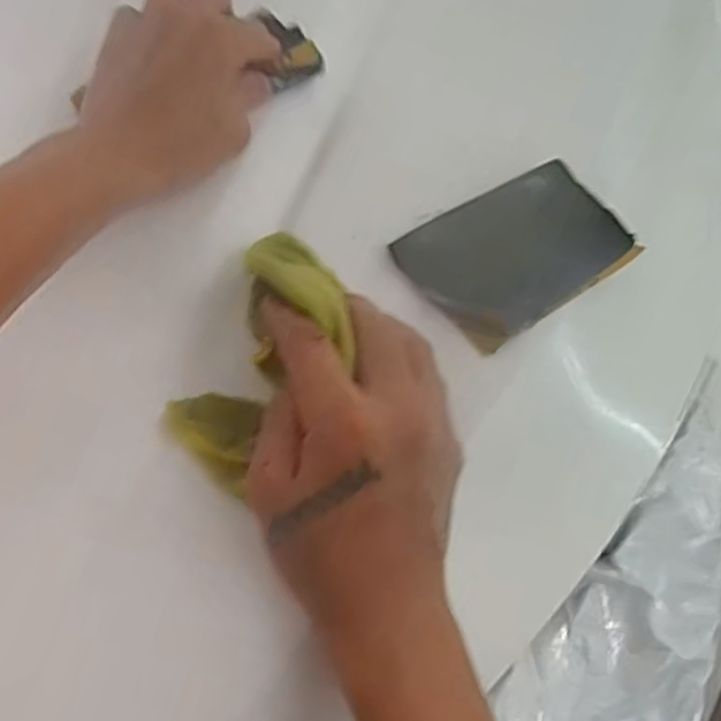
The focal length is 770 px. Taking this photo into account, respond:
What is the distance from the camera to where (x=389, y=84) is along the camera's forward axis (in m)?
0.509

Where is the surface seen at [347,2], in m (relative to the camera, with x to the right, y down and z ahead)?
(-0.009, -0.254, 0.550)

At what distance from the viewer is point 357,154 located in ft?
1.565

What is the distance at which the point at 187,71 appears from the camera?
0.387m

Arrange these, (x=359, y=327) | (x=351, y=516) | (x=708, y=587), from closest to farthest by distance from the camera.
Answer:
(x=351, y=516)
(x=359, y=327)
(x=708, y=587)

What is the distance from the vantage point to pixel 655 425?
1.532ft

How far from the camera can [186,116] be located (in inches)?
15.28

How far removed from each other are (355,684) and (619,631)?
182mm

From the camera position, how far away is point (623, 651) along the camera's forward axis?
1.336 feet

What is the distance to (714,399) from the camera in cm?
50.0

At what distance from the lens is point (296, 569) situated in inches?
11.94

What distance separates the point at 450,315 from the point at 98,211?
7.18 inches

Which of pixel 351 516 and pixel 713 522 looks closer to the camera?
pixel 351 516

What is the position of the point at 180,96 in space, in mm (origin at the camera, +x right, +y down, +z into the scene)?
(-90, -132, 385)

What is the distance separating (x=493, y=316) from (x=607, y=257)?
0.078 metres

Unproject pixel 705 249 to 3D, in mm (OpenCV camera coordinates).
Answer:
(236, -76, 531)

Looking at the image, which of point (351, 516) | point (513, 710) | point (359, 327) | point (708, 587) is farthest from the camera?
point (708, 587)

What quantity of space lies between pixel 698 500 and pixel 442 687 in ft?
0.812

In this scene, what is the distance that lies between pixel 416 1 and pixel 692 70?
227 mm

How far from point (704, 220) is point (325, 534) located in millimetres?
392

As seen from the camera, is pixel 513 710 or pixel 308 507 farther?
pixel 513 710

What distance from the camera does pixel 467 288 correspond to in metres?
0.412

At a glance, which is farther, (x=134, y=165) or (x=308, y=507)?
(x=134, y=165)
